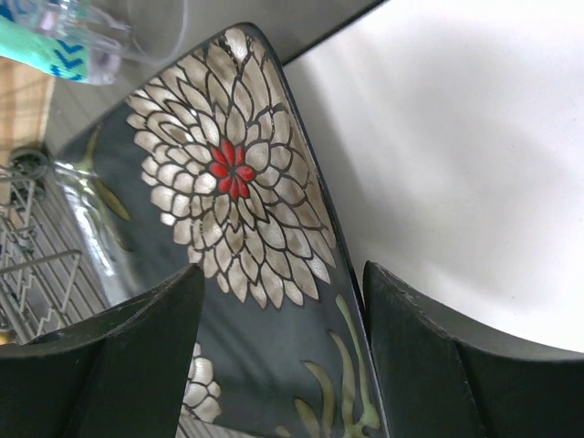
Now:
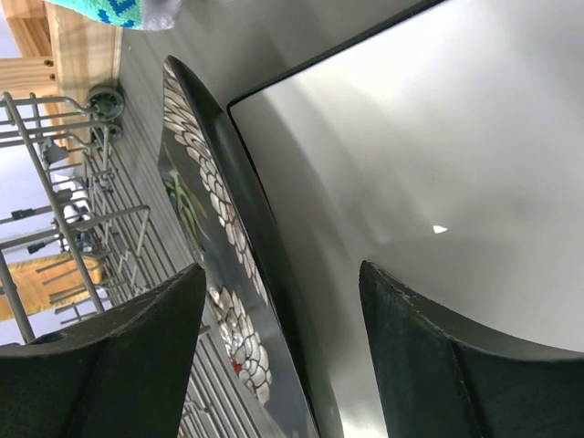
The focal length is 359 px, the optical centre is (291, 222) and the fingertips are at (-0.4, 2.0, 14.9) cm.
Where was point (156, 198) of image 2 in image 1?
[84, 251]
